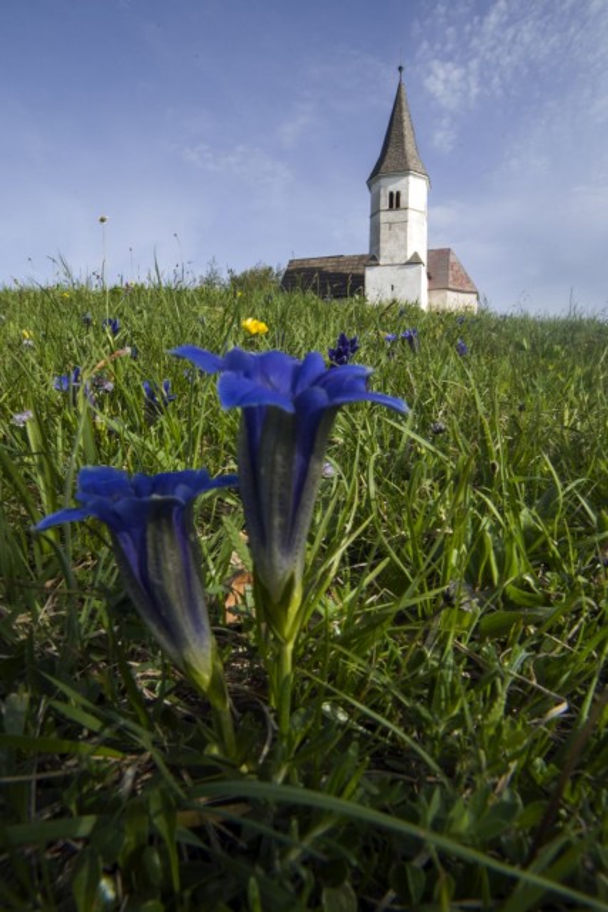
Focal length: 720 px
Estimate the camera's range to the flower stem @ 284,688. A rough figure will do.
The camera's distance to the flower stem @ 284,688 comes out to 6 in.

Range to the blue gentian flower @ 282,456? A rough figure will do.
The blue gentian flower @ 282,456 appears at a camera distance of 6 in.

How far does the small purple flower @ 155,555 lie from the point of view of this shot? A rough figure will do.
The small purple flower @ 155,555 sits 6 in from the camera.

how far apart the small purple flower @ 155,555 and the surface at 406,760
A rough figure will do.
Going straight from the small purple flower @ 155,555 to the surface at 406,760 covers 3 in.

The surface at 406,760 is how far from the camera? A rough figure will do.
Seen from the camera, the surface at 406,760 lies at a depth of 6 in.

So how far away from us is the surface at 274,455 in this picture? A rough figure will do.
The estimated depth of the surface at 274,455 from the camera is 6 in.

